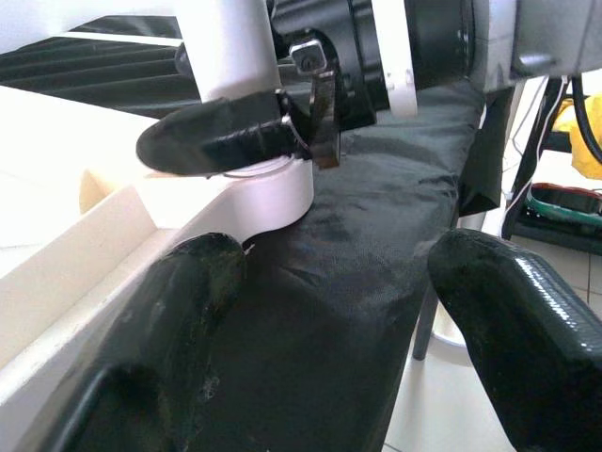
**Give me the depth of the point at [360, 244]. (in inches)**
Somewhere near 8.4 in.

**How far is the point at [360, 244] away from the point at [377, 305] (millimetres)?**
roughly 47 mm

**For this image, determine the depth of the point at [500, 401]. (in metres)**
The depth is 0.071 m.

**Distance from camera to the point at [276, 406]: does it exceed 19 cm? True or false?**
false

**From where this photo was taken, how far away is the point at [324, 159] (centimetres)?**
It's roughly 13.4 cm from the lens.

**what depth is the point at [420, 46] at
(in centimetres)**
Around 12.5 cm.

